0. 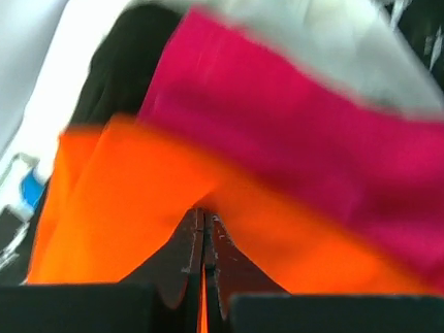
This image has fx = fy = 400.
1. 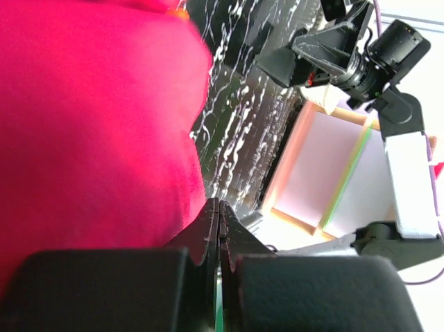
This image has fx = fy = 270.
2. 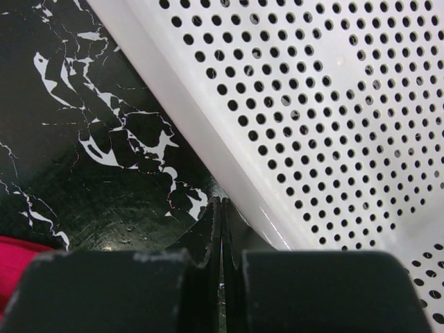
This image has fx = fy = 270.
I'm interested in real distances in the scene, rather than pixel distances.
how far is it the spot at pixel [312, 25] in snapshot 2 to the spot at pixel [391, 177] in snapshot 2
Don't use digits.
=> twelve centimetres
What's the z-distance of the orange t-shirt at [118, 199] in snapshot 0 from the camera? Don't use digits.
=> fourteen centimetres
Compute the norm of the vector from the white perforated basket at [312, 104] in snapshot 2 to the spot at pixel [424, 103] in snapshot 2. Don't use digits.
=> nine centimetres
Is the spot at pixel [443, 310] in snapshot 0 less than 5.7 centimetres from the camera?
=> yes
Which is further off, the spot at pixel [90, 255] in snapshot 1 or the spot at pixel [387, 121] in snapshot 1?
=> the spot at pixel [387, 121] in snapshot 1
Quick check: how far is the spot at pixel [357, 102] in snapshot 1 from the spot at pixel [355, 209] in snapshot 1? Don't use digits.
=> forty-four centimetres
